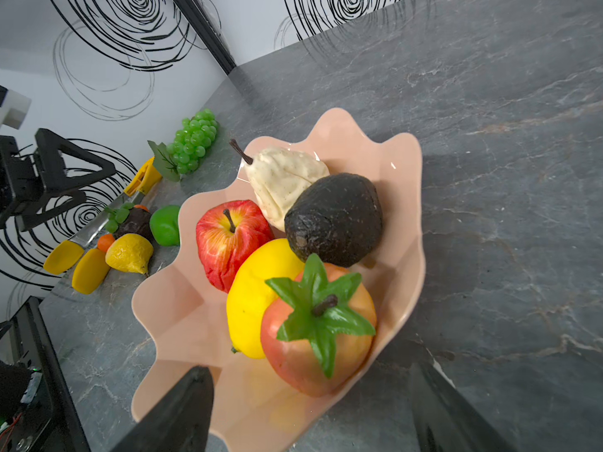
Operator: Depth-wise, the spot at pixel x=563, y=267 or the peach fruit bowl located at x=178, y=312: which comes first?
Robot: spot at pixel x=563, y=267
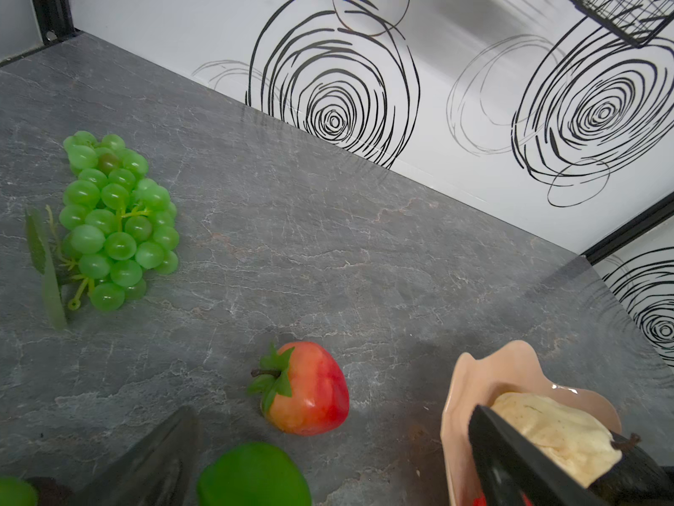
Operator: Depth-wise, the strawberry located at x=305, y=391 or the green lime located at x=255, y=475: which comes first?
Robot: green lime
